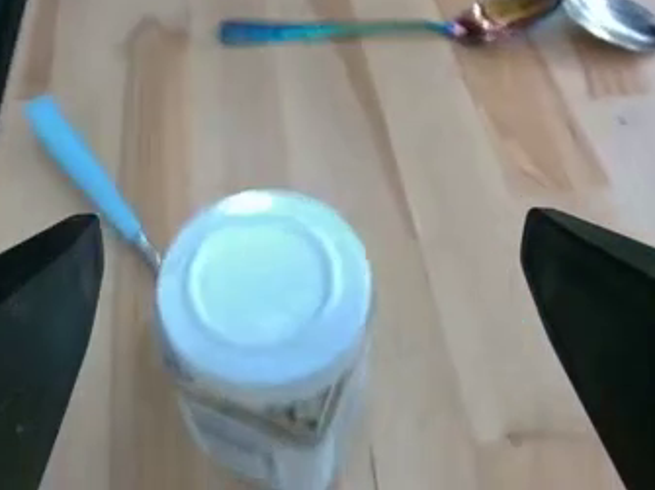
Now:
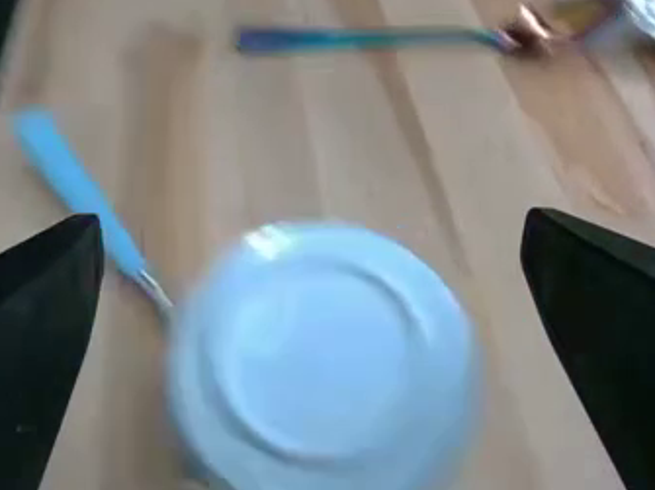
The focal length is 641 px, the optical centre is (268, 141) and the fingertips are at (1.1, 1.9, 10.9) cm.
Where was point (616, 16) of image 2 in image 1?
[556, 9]
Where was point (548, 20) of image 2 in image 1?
[494, 13]
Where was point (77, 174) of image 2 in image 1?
[81, 155]
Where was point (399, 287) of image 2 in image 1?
[330, 247]
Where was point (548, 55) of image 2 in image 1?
[490, 44]
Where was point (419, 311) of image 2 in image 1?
[342, 268]
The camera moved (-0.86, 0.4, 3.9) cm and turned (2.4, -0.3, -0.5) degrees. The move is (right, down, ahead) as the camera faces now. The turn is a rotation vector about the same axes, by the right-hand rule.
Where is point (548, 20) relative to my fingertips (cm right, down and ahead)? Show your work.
Match in image 1: (494, 13)
Lens distortion: small
Corrected for the turn = (494, 13) rotated by (-2.4, 0.3, 0.5) degrees = (497, 42)
Parallax in x = 497 - 548 = -51 px
Pixels from centre = 497 - 268 = 229 px
Depth = (focal length * move right - pixels from centre * move ahead) / parallax = (641 * (-0.86) - 229 * 3.9) / (-51) = (-551.26 - 893.1) / (-51) = -1444.36 / (-51) = 28.3 cm
Right of the camera = (x - centre x) * depth / focal length = (548 - 268) * 28.3 / 641 = 12.4 cm
Down from the camera = (y - centre y) * depth / focal length = (20 - 141) * 28.3 / 641 = -5.3 cm
From the fingertips = (right, down, depth) - fingertips = (12.4, -5.3, 28.3) - (1.1, 1.9, 10.9) = (11.3, -7.2, 17.4) cm
Between the fingers? no
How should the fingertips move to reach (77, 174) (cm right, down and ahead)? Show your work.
Match in image 1: (81, 155)
Lens distortion: small
Corrected for the turn = (81, 155) rotated by (-2.4, 0.3, 0.5) degrees = (84, 180)
Parallax in x = 84 - 77 = 7 px, too small to triangulate
Estimated depth ≈ 24.5 cm
Right of the camera = (x - centre x) * depth / focal length = (77 - 268) * 24.5 / 641 = -7.3 cm
Down from the camera = (y - centre y) * depth / focal length = (174 - 141) * 24.5 / 641 = 1.3 cm
From the fingertips = (right, down, depth) - fingertips = (-7.3, 1.3, 24.5) - (1.1, 1.9, 10.9) = (-8.4, -0.6, 13.6) cm
Between the fingers? no
